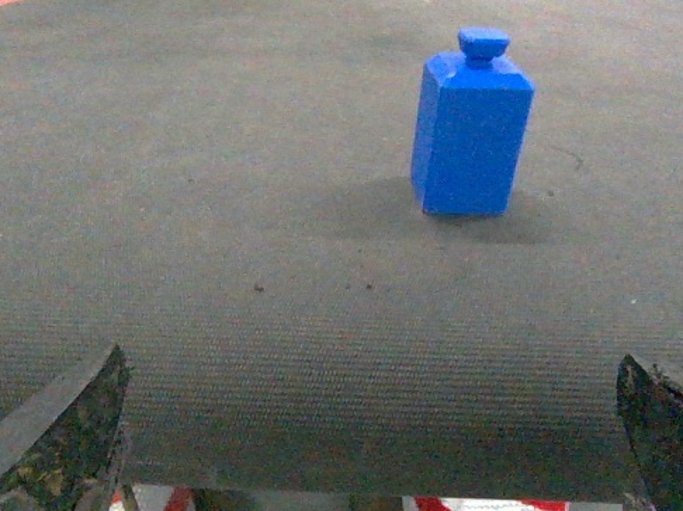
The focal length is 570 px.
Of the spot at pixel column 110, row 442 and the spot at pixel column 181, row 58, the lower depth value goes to the spot at pixel column 110, row 442.
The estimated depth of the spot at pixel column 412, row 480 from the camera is 22.4 cm.
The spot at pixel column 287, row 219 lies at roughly 29.2 cm from the camera.
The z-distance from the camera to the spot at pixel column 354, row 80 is 51.3 cm.
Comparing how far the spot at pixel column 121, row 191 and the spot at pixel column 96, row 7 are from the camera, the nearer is the spot at pixel column 121, row 191.
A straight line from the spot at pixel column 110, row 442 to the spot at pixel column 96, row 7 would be 84.2 cm long.
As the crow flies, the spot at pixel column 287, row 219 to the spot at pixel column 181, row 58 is 34.9 cm.
